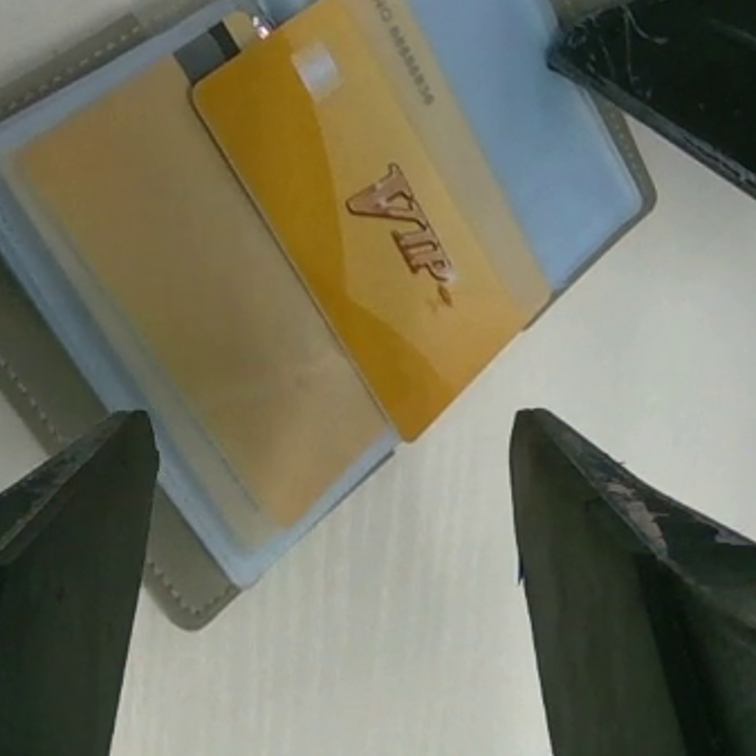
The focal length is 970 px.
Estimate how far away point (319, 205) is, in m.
0.190
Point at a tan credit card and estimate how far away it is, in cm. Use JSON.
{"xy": [303, 117], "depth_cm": 18.8}
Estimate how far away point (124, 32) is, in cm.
18.0
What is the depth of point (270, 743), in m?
0.203
